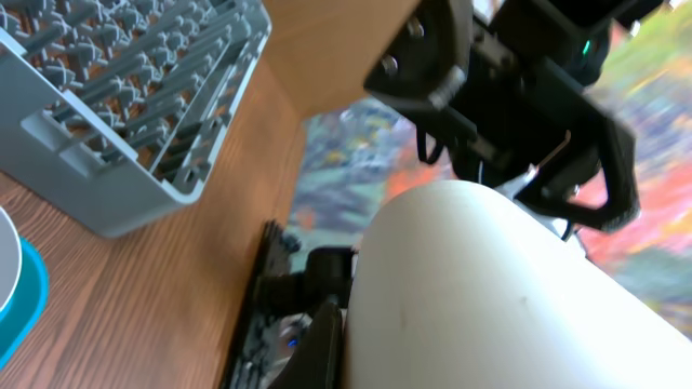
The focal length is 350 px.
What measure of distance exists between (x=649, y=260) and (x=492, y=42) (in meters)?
1.585

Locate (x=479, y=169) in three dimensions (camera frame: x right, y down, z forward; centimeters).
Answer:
(8.7, -1.7, 23.1)

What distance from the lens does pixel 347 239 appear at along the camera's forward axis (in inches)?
51.10

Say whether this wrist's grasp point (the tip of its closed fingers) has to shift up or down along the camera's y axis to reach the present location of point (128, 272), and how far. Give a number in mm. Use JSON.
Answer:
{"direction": "down", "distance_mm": 46}

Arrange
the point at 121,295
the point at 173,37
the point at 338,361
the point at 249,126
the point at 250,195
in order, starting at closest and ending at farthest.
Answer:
the point at 338,361 → the point at 121,295 → the point at 173,37 → the point at 250,195 → the point at 249,126

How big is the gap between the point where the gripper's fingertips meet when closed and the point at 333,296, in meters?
0.369

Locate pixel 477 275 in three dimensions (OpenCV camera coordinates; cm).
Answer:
(2.4, 1.5, 6.4)

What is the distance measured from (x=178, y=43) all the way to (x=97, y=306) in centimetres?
36.6

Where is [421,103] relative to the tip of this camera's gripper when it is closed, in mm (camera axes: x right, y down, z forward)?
(31, -72, 49)

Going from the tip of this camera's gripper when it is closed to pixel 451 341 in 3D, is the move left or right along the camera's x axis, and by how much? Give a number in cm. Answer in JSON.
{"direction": "right", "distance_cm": 1.7}

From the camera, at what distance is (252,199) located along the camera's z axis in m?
0.614

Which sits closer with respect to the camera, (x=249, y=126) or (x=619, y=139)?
(x=619, y=139)

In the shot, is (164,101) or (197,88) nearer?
(164,101)

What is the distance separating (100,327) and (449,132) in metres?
0.346

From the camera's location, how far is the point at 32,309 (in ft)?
0.861

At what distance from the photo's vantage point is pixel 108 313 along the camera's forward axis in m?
0.329

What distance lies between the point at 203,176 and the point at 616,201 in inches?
13.42

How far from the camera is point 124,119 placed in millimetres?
393

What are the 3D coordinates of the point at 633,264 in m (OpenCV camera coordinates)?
(1.101, 0.265, 1.338)

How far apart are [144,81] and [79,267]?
235 millimetres

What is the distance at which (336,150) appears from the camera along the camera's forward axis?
41.15 inches

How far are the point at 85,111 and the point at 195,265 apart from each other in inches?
9.64

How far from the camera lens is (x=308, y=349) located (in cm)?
6.7

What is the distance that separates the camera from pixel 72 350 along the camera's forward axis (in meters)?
0.295

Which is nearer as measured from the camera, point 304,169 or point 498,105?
point 498,105

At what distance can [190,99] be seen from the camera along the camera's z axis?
20.31 inches

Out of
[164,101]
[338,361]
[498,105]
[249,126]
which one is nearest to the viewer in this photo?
[338,361]
